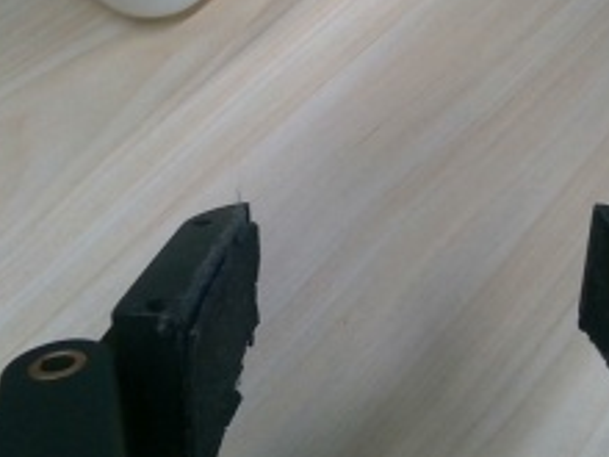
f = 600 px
Point <325, 120> appears at a camera distance of 19.7 cm.
The picture puts point <319, 18> at a depth of 21.4 cm.
Measured from the camera, point <92, 391> is 6.7 cm away.
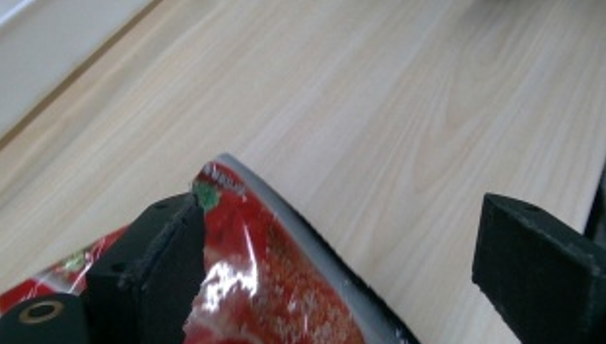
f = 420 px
Point <317, 187> appears at a camera distance of 19.1 cm.
The picture puts point <175, 234> at a depth of 8.1 cm.
Measured from the camera, point <566, 337> is 6.9 cm away.
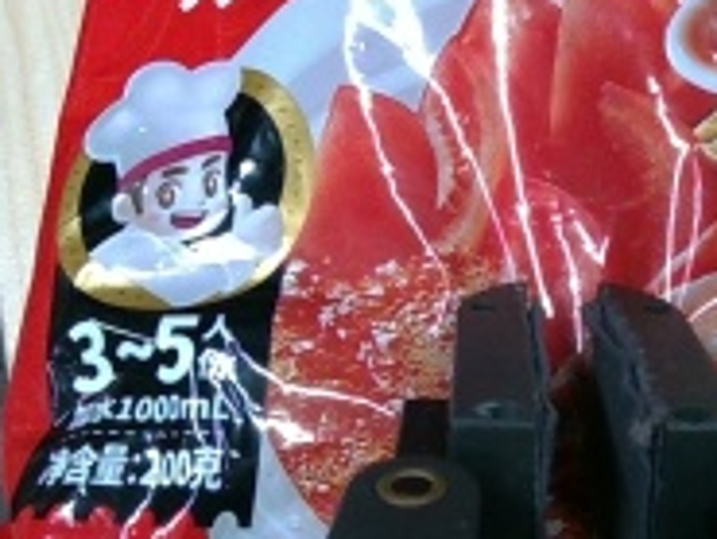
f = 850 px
Point <463, 226> appears at a camera distance of 9.6 cm.
The picture puts point <122, 40> at a depth of 12.2 cm.
Measured from the camera, point <168, 180> is 10.6 cm away.
